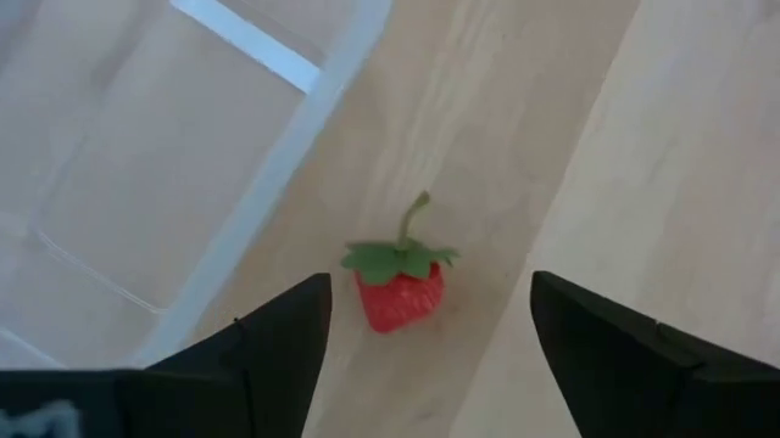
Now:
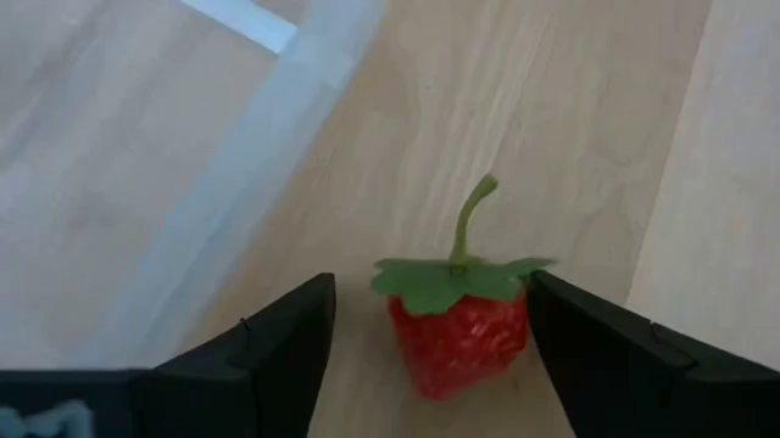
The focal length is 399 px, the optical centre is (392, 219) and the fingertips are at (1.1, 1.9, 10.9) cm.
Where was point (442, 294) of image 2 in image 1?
[387, 271]
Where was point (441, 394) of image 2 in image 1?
[385, 331]
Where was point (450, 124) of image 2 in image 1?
[409, 139]
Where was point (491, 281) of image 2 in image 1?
[420, 264]
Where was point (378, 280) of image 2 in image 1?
[346, 259]
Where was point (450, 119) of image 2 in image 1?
[409, 136]
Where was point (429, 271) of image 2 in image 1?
[382, 253]
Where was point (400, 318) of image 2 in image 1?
[360, 284]
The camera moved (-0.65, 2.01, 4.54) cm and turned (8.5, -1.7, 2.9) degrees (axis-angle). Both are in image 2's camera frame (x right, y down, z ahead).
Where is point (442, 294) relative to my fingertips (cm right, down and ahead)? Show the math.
Same point in image 1: (387, 271)
Lens distortion: small
With the camera's turn undone = (387, 271) rotated by (-8.5, 1.7, -2.9) degrees = (403, 333)
Shift in x = 403 − 442 = -39 px
Pixels from centre = 403 − 392 = 11 px
Depth = (focal length × move right − pixels from centre × move ahead) / shift = (399 × (-0.65) − 11 × 4.54) / (-39) = (-259.35 − 49.94) / (-39) = -309.29 / (-39) = 7.9 cm
Right of the camera = (x − centre x) × depth / focal length = (442 − 392) × 7.9 / 399 = 1.0 cm
Down from the camera = (y − centre y) × depth / focal length = (294 − 219) × 7.9 / 399 = 1.5 cm
From the fingertips = (right, down, depth) − fingertips = (1.0, 1.5, 7.9) − (1.1, 1.9, 10.9) = (-0.1, -0.4, -3.0) cm
Between the fingers? maybe
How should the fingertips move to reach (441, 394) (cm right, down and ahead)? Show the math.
Same point in image 1: (385, 331)
Lens distortion: small
With the camera's turn undone = (385, 331) rotated by (-8.5, 1.7, -2.9) degrees = (404, 398)
Shift in x = 404 − 441 = -37 px
Pixels from centre = 404 − 392 = 12 px
Depth = (focal length × move right − pixels from centre × move ahead) / shift = (399 × (-0.65) − 12 × 4.54) / (-37) = (-259.35 − 54.48) / (-37) = -313.83 / (-37) = 8.5 cm
Right of the camera = (x − centre x) × depth / focal length = (441 − 392) × 8.5 / 399 = 1.0 cm
Down from the camera = (y − centre y) × depth / focal length = (394 − 219) × 8.5 / 399 = 3.7 cm
From the fingertips = (right, down, depth) − fingertips = (1.0, 3.7, 8.5) − (1.1, 1.9, 10.9) = (-0.1, 1.8, -2.4) cm
Between the fingers? maybe
